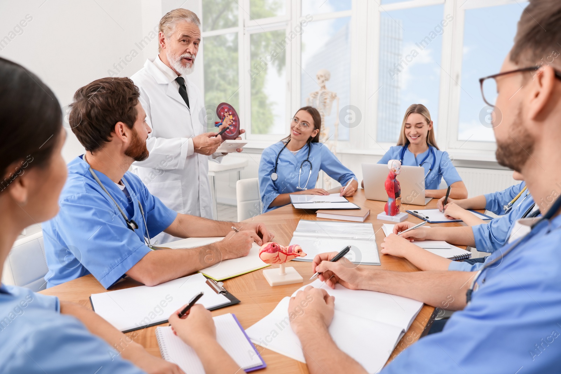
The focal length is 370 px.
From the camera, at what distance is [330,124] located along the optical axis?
4.71 meters

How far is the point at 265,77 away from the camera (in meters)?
5.29

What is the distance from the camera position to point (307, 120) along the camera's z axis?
2.92 m

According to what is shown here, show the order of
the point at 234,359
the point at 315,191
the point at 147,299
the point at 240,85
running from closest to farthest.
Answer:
the point at 234,359
the point at 147,299
the point at 315,191
the point at 240,85

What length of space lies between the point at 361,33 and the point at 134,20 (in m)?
2.93

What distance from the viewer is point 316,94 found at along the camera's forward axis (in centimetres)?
449

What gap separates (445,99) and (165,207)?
355 cm

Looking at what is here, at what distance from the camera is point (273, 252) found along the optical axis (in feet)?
3.94

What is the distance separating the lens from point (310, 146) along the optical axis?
299 cm

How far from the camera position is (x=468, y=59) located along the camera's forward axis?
3.98 meters

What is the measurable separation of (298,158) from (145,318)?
6.91ft

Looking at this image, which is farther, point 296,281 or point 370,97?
point 370,97

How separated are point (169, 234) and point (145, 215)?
340 millimetres

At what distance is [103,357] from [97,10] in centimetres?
472

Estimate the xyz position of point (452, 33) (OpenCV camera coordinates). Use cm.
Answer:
(187, -168, 400)

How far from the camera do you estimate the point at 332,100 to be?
4.47 metres

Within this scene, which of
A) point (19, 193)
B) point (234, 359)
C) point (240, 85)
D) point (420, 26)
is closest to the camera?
point (19, 193)

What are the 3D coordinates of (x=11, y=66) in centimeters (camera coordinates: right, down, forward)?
(-40, -18, 55)

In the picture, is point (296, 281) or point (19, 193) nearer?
point (19, 193)

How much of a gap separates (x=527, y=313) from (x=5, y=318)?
2.46ft

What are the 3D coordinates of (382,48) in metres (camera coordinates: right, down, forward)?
(1.22, -1.67, 4.41)

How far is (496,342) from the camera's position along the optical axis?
56 cm

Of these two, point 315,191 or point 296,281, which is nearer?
point 296,281
